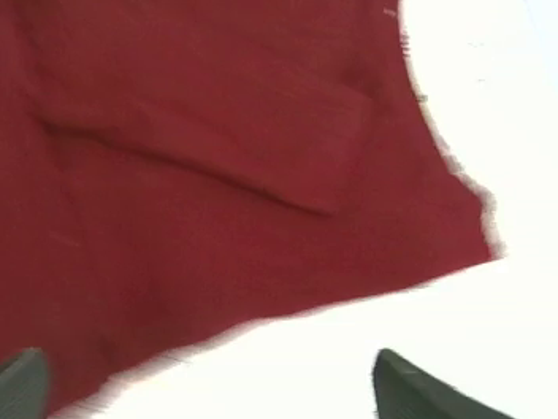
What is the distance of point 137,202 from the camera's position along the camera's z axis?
1.061 ft

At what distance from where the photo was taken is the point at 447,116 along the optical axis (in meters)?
0.40

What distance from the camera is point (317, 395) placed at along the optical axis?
34.0 centimetres

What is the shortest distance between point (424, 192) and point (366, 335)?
0.295 feet

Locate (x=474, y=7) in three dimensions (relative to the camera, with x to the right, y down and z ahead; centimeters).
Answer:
(12.2, -12.6, 42.3)

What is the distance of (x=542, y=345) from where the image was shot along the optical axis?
1.295 feet

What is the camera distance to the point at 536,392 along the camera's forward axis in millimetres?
387

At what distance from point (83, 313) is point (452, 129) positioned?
247 mm

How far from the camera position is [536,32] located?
17.03 inches

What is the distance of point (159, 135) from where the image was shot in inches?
13.00

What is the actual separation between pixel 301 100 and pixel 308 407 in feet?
0.56

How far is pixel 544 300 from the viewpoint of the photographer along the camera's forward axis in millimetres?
401

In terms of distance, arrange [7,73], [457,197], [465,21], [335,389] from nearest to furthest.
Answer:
1. [7,73]
2. [335,389]
3. [457,197]
4. [465,21]

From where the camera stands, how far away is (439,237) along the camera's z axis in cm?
37.6

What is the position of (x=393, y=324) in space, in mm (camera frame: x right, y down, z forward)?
(66, 67, 363)

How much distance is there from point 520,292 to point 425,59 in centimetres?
15.4

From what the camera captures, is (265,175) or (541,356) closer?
(265,175)

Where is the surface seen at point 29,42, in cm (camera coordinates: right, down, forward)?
(-12.9, -8.6, 32.1)

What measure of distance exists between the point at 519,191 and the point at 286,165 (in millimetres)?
157

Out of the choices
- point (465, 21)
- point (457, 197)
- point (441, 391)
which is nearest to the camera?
point (441, 391)

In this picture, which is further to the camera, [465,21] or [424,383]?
[465,21]

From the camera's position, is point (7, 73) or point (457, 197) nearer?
point (7, 73)

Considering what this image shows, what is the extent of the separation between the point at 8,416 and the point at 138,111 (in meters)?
0.23
